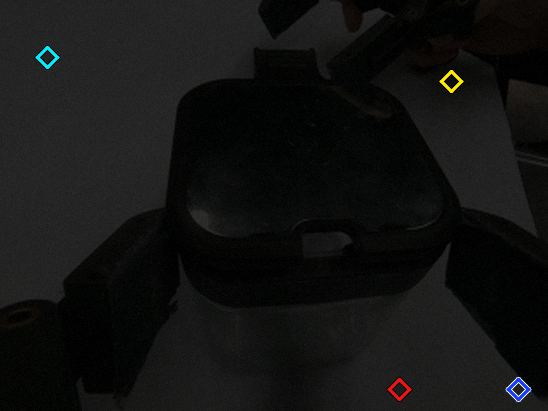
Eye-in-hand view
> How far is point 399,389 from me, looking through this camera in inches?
6.0 inches
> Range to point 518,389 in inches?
6.0 inches
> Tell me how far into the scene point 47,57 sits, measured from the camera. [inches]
11.2 inches
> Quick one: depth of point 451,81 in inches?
11.5 inches
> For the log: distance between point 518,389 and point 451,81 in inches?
8.9 inches
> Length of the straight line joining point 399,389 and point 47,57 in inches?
12.7 inches
